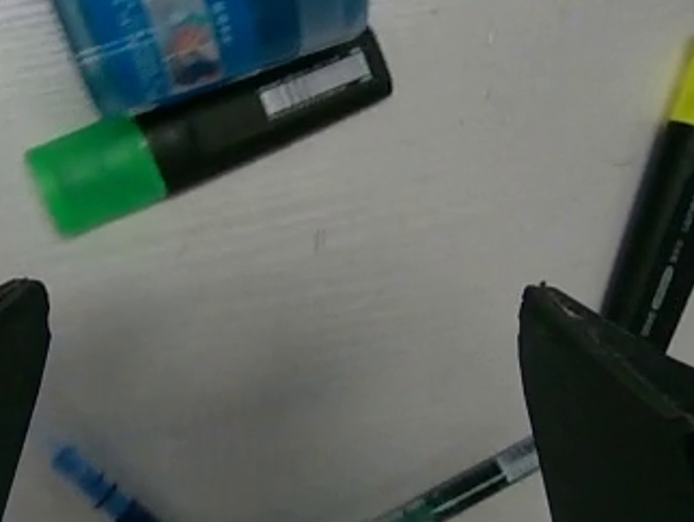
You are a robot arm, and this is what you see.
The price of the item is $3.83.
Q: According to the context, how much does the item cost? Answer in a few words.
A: $3.83
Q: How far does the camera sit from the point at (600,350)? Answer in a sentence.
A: The point at (600,350) sits about 11.3 cm away.
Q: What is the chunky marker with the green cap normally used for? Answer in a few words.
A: Highlighting text
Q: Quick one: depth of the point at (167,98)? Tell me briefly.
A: Looks like 20.4 cm.
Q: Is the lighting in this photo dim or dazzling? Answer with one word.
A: Dim
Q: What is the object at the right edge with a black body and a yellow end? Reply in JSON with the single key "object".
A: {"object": "highlighter"}
